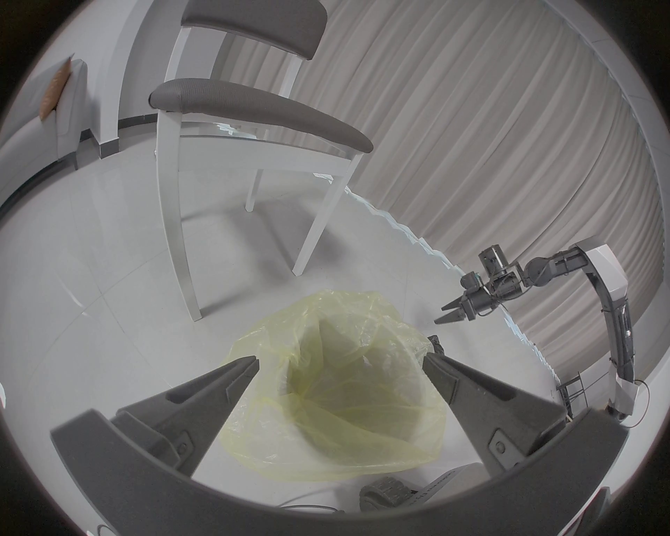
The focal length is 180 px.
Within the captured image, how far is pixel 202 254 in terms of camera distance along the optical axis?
0.471m

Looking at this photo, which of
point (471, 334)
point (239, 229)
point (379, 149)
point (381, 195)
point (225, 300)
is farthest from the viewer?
point (381, 195)

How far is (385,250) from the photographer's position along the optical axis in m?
1.002

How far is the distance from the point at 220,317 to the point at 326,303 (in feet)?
1.034

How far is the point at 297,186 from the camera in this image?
3.463 feet

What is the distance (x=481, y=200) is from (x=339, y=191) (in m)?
1.243

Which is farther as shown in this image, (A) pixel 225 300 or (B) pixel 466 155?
(B) pixel 466 155

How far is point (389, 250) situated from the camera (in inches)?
40.27

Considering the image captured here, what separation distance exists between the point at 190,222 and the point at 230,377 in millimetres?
683

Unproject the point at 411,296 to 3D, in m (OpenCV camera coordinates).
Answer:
(0.357, 0.134, 0.817)

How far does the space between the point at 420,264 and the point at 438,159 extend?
2.453ft

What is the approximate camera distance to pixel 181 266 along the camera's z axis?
9.34 inches

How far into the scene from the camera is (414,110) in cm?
91.0

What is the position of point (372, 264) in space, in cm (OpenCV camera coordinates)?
(16.9, -2.1, 84.4)

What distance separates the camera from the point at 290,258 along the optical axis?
632 millimetres

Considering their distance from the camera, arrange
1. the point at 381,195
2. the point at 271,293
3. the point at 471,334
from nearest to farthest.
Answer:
1. the point at 271,293
2. the point at 471,334
3. the point at 381,195

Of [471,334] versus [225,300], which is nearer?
[225,300]

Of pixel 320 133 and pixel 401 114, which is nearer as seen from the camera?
pixel 320 133

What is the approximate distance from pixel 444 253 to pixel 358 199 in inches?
33.18

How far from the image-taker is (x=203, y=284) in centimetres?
41.9

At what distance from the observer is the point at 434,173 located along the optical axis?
1080mm

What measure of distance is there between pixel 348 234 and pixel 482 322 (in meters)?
1.128

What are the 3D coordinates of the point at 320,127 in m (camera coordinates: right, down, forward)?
(-0.023, -0.196, 0.209)
